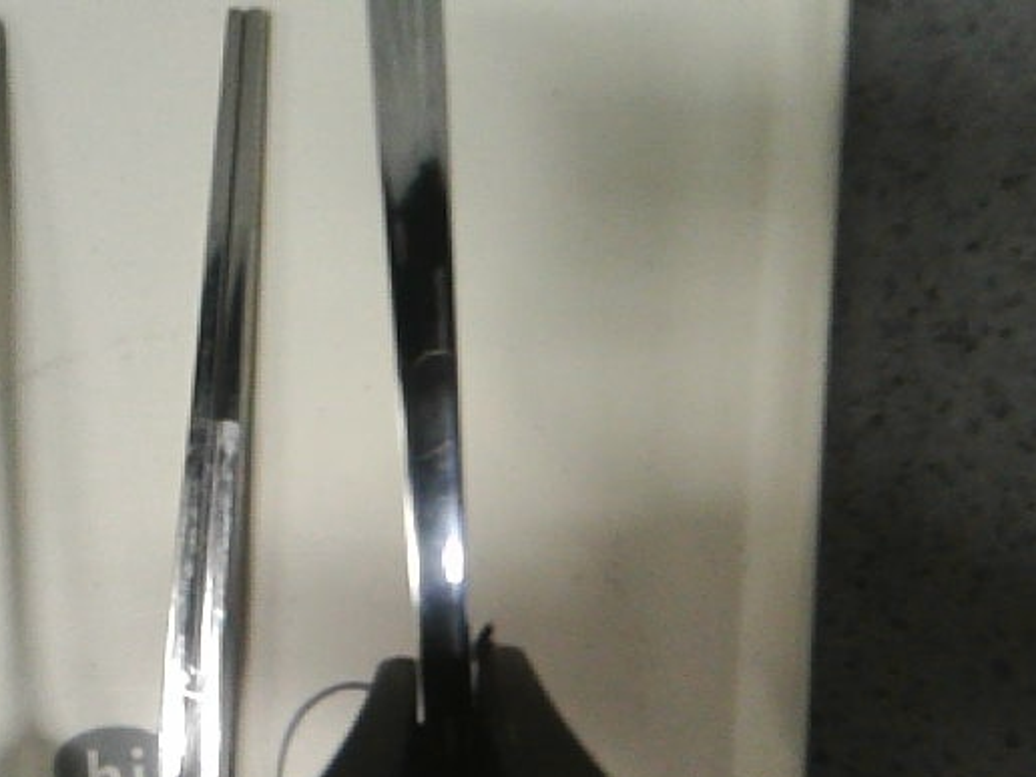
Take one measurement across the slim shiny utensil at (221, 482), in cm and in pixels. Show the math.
True size ≈ 1.1 cm
Edges: (183, 479), (245, 484)
Size in pixels = √((245 − 183)² + (484 − 479)²) = 62 px
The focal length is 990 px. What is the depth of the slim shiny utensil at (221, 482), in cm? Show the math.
Distance from the camera = focal length × true size ÷ size in pixels = 990 × 1.1 ÷ 62 = 17.6 cm
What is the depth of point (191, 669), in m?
0.18
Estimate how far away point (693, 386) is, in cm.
17.0
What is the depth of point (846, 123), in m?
0.17
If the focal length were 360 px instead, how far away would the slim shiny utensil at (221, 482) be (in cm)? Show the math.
Distance from the camera = focal length × true size ÷ size in pixels = 360 × 1.1 ÷ 62 = 6.4 cm
